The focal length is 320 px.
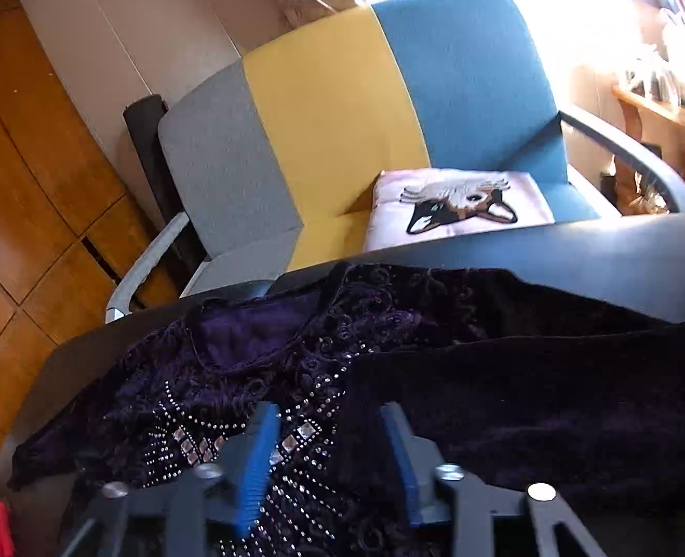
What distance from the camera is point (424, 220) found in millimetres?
627

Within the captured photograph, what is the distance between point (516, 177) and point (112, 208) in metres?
1.511

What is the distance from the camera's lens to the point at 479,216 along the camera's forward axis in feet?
1.884

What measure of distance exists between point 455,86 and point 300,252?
598 mm

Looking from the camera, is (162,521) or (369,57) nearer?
(162,521)

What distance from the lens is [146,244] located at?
1313 mm

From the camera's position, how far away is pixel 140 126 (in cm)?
90.3

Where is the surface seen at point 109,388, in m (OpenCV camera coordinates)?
(-0.309, 0.135, 0.322)

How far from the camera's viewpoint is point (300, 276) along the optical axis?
38.4 cm

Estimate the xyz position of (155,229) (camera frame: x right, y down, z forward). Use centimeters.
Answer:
(-91.0, -27.1, 137.0)

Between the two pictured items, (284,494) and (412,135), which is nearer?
(284,494)

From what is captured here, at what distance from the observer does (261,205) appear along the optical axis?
92.7 cm

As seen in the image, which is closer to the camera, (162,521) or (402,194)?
(162,521)

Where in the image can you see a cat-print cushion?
(457,205)

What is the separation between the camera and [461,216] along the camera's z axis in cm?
59.2

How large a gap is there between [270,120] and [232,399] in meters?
0.765

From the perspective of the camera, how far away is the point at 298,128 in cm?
79.0

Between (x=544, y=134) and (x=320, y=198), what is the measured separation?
0.647m
